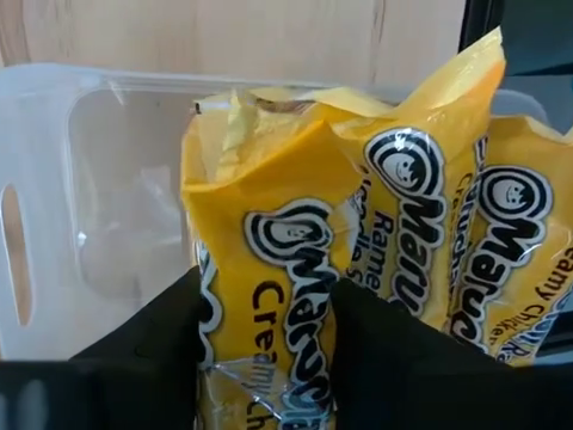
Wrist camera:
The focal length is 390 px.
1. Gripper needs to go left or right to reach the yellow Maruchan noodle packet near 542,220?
right
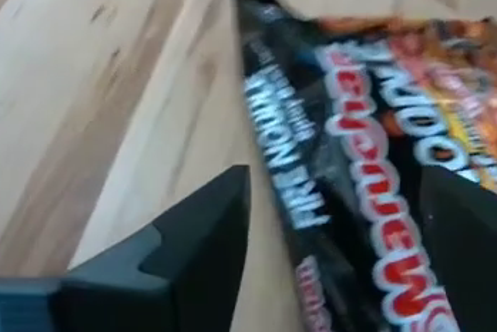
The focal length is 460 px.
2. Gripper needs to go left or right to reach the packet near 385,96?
right
